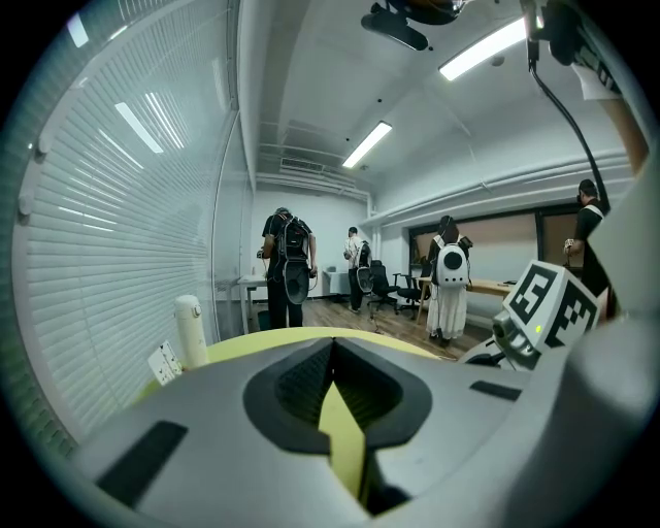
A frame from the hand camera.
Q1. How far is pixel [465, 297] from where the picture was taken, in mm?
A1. 1351mm

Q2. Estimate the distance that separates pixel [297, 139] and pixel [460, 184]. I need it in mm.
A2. 2913mm

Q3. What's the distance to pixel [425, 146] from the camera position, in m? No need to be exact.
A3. 2.29m

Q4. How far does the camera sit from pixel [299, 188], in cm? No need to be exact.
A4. 321cm

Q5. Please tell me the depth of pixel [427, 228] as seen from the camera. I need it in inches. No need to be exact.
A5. 114in

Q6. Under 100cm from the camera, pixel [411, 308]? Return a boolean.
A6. false

